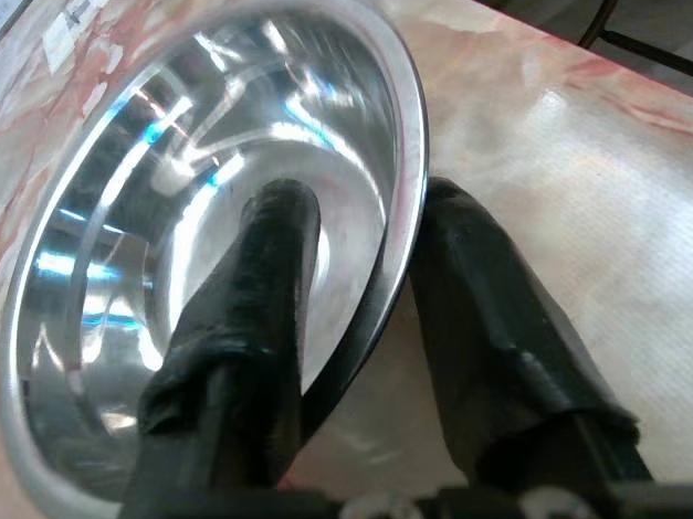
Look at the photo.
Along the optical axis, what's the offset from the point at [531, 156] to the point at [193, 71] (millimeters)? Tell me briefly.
Roughly 37 mm.
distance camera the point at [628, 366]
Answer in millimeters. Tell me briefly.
92 mm from the camera.
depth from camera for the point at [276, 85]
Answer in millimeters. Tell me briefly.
151 mm or so.
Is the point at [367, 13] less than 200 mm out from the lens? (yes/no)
Yes
